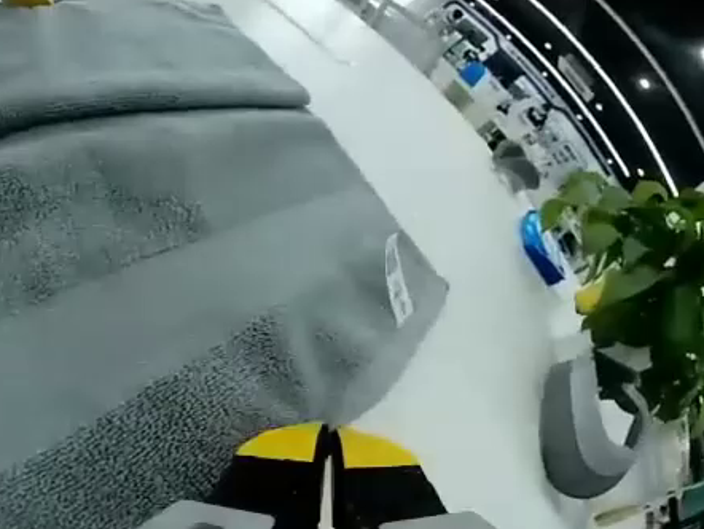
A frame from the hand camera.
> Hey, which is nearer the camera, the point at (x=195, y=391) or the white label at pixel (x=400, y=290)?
The point at (x=195, y=391)
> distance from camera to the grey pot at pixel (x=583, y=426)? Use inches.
About 8.2in
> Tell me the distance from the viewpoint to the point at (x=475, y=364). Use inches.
About 8.6in
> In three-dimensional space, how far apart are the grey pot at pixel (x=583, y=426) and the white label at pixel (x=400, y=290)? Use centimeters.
About 20.6cm
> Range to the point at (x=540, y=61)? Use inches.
About 164.6in
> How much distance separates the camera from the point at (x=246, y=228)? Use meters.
About 0.145m
